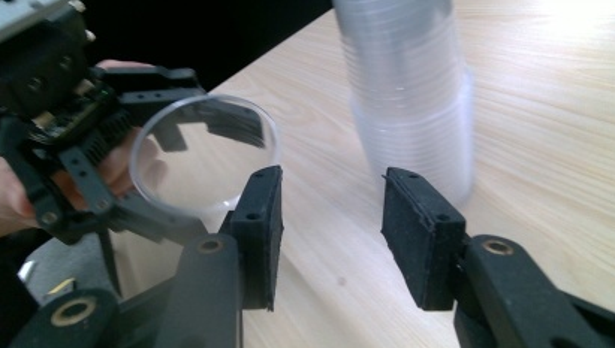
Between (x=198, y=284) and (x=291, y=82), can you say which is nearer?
(x=198, y=284)

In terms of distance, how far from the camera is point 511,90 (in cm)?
28.8

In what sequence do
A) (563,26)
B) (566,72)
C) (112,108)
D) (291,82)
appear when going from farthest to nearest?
(291,82)
(563,26)
(566,72)
(112,108)

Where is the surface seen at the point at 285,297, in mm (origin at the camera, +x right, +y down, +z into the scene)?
(-16, 88, 230)

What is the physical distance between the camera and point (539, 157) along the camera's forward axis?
0.233 meters

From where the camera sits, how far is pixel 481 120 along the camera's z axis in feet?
0.908

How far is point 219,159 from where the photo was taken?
38.2 cm

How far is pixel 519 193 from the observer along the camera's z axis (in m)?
0.220

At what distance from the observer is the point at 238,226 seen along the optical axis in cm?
7.3

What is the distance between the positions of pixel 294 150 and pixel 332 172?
0.205ft

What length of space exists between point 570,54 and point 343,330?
0.309 metres

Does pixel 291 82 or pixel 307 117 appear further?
pixel 291 82

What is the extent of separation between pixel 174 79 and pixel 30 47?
2.65 inches

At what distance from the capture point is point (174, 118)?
0.173 m

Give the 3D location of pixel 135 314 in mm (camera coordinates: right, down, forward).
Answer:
(-33, 27, 61)

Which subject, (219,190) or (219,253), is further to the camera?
(219,190)

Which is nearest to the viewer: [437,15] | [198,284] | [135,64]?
[198,284]

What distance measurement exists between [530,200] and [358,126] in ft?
0.409

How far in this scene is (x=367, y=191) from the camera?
0.269 metres

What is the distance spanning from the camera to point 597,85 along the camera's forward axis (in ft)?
0.845

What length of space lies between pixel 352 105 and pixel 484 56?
0.718 feet

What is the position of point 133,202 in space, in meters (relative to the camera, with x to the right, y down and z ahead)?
(-0.078, 0.013, 0.145)

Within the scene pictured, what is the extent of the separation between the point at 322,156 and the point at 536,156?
17.3 centimetres
